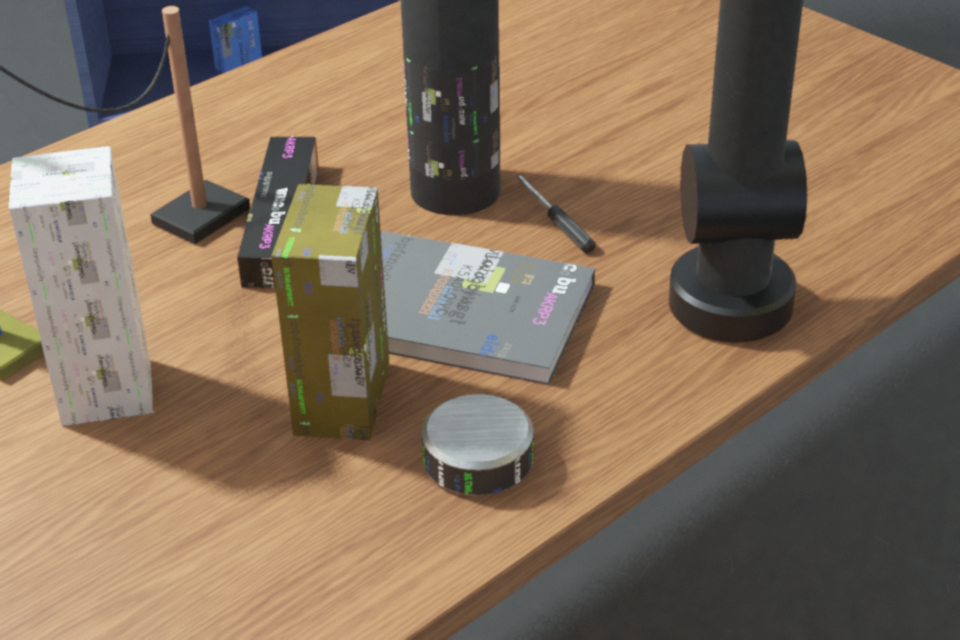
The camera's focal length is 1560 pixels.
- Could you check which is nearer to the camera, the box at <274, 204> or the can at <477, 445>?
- The can
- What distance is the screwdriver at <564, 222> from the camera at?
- ~4.7 feet
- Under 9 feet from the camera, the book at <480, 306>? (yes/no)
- Yes
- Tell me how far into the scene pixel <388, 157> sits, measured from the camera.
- ~5.1 feet
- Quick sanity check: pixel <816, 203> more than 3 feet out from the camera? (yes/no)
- Yes
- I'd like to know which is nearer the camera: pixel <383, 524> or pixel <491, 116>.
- Pixel <383, 524>
